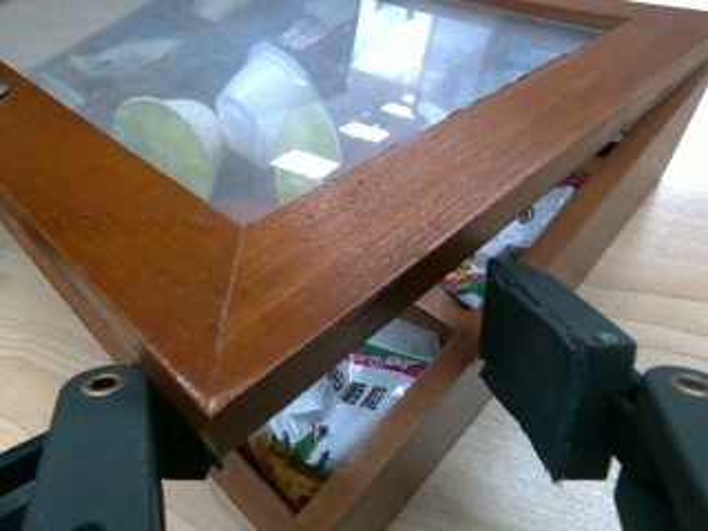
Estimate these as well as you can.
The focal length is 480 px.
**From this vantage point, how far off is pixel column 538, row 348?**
around 7.8 cm

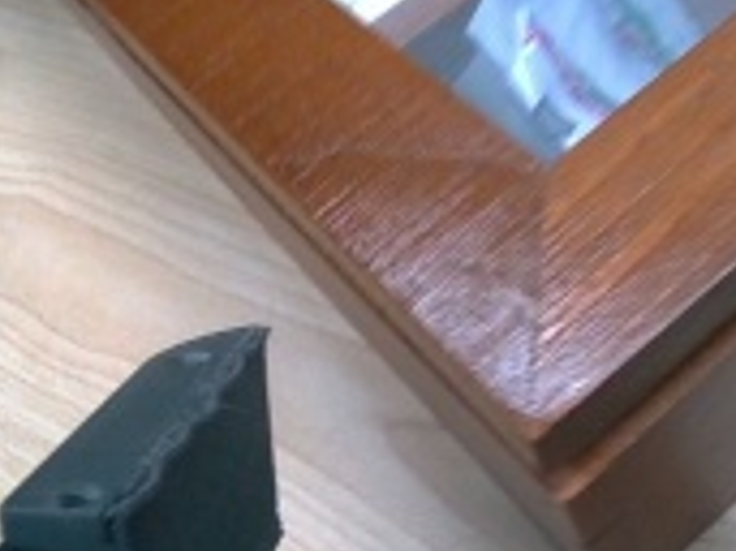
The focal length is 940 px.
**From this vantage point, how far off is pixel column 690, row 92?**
around 10.8 cm

